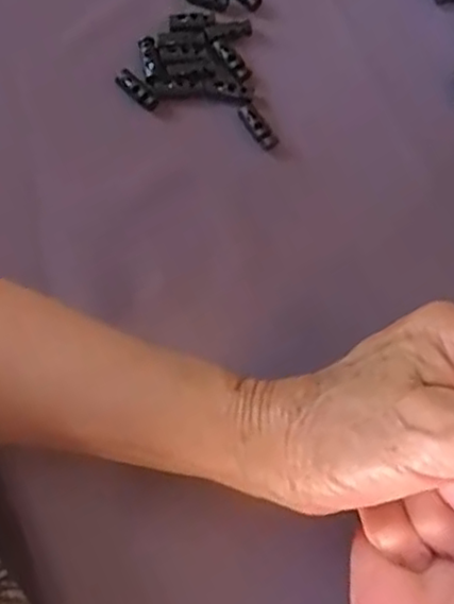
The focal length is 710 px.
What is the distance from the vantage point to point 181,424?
10.03 inches

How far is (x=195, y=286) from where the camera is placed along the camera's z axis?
33.2 centimetres

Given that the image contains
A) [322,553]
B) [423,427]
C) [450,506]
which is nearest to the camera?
[423,427]

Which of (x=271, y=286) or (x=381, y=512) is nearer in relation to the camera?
(x=381, y=512)

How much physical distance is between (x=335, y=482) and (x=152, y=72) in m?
0.221

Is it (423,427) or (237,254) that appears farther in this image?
(237,254)

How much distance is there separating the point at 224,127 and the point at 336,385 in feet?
0.531

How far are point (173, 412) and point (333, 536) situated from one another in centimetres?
9.0

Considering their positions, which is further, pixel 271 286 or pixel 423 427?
pixel 271 286

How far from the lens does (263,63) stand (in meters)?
0.369

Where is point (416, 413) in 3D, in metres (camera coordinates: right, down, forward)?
(0.058, 0.034, 0.224)

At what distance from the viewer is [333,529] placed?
29.4 centimetres

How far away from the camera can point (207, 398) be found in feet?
0.831

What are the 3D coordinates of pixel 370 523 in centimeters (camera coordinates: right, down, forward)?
(5.0, 7.8, 26.0)

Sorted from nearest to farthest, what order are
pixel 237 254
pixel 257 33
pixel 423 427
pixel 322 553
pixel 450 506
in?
pixel 423 427
pixel 450 506
pixel 322 553
pixel 237 254
pixel 257 33

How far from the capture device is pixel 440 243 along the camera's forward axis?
339 mm

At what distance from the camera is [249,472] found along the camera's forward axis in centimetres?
25.2

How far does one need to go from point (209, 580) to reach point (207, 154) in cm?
19.2

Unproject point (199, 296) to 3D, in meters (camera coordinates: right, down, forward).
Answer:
(-0.013, -0.003, 0.333)

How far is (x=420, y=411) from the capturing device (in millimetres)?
224

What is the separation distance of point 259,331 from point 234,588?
0.365 ft

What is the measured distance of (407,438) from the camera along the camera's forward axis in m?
0.224

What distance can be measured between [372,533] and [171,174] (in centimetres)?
18.2
